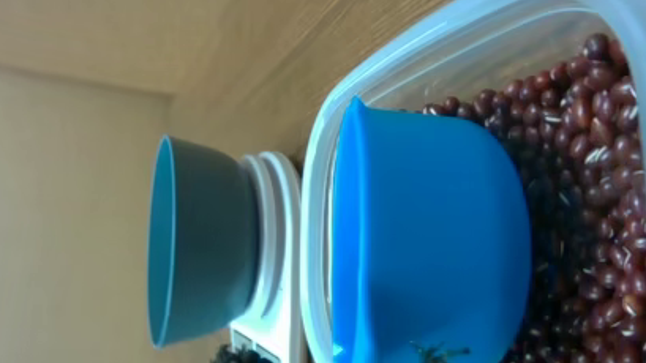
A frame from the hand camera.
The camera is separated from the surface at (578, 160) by 139 millimetres.
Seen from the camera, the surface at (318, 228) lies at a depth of 215 millimetres.
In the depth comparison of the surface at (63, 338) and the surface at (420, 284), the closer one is the surface at (420, 284).
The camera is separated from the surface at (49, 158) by 1073 millimetres.
